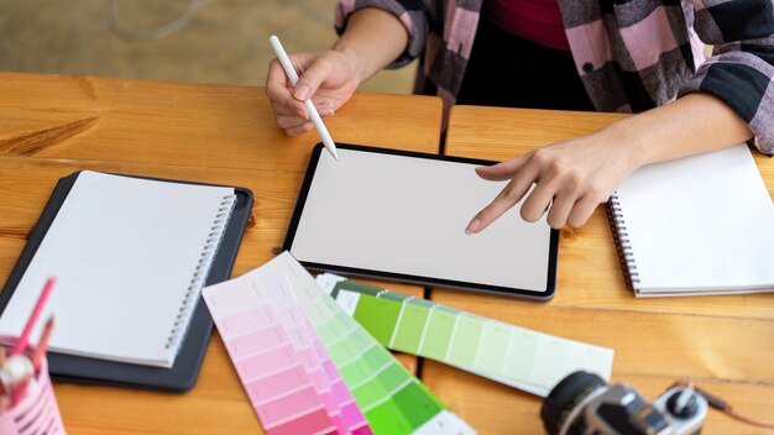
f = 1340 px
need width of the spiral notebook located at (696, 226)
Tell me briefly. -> The spiral notebook located at (696, 226): about 0.17 meters.
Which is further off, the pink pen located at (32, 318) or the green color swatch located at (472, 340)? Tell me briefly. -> It's the green color swatch.
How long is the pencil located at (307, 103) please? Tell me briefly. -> Around 0.15 meters, longest side.
